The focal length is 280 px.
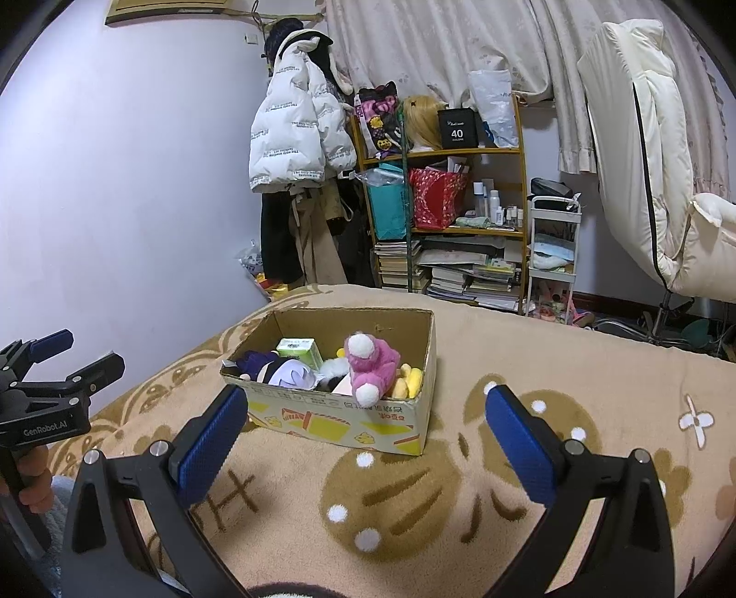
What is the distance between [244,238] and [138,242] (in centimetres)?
56.5

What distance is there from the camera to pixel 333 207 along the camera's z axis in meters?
1.27

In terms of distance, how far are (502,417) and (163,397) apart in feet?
1.85

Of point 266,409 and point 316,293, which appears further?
point 316,293

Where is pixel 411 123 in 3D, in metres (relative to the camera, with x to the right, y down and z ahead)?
(0.180, -0.739, 0.978)

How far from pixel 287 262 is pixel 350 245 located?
321 millimetres

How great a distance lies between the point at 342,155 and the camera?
3.451 ft

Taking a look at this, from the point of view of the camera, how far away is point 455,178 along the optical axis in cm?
100.2

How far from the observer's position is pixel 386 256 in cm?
126.1

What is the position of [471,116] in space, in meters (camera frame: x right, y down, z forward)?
(0.395, -0.711, 0.842)

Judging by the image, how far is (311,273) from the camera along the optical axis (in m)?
1.38

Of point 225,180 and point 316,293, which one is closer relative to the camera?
point 316,293

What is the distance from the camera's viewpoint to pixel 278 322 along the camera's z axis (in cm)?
42.8

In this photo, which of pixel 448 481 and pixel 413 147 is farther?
pixel 413 147

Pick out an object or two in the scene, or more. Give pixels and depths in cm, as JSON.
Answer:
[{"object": "yellow plush", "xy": [406, 382], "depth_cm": 26.5}, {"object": "green tissue pack", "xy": [301, 350], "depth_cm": 37.1}, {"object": "pink plush bear", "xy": [370, 363], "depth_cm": 23.5}, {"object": "purple-haired doll", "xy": [280, 370], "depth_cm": 31.0}]

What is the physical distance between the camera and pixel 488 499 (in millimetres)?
222

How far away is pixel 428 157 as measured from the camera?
1021mm

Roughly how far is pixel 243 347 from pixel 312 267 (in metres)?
1.04
